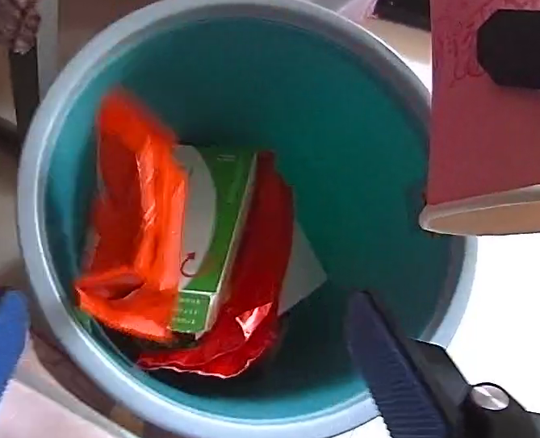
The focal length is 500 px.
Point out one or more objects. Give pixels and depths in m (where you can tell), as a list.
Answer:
- red wrapper (247, 338): 0.266 m
- teal trash bin (359, 128): 0.316 m
- orange wrapper (137, 226)

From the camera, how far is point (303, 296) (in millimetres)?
377

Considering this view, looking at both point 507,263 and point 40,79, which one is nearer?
point 40,79

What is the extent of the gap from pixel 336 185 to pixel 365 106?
0.081 metres

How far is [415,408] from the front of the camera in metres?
0.085

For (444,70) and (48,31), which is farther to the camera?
(48,31)

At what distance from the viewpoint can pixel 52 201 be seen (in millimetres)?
218

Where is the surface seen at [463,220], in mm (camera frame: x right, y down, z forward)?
(61, 2, 146)

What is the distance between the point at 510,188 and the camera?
0.355 feet

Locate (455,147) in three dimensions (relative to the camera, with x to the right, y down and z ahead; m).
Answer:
(0.049, -0.017, 0.122)

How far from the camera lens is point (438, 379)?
0.085 m

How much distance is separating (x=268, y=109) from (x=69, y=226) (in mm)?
167

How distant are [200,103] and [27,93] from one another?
0.256 m

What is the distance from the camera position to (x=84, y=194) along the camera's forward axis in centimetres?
28.6

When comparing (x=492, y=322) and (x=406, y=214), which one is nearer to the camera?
(x=406, y=214)

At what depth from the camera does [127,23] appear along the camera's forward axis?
0.232 m

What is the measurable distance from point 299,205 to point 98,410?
10.67 inches

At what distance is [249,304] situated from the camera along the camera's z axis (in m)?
0.282
